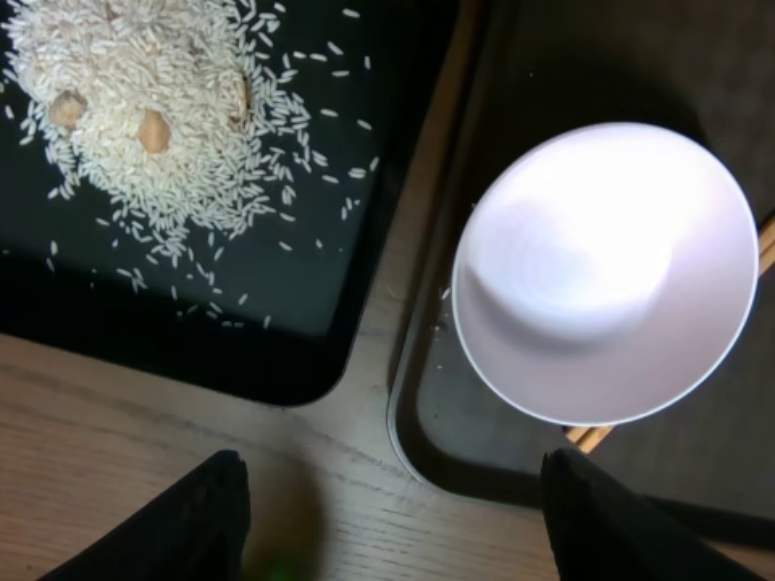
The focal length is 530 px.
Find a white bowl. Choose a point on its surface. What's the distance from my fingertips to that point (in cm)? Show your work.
Where the fingertips would meet: pixel (386, 476), depth: about 9.5 cm
White bowl: pixel (604, 271), depth: about 24.0 cm
Ahead = object depth - fingertip depth = 24.0 - 9.5 = 14.5 cm
Right of the fingertips: about 9.9 cm
Down from the fingertips: about -4.3 cm
Straight-line distance = sqrt(ahead^2 + right^2 + down^2) = sqrt(14.5^2 + 9.9^2 + (-4.3)^2) = 18.1 cm
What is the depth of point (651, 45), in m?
0.222
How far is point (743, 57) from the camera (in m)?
0.225
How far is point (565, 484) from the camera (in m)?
0.085
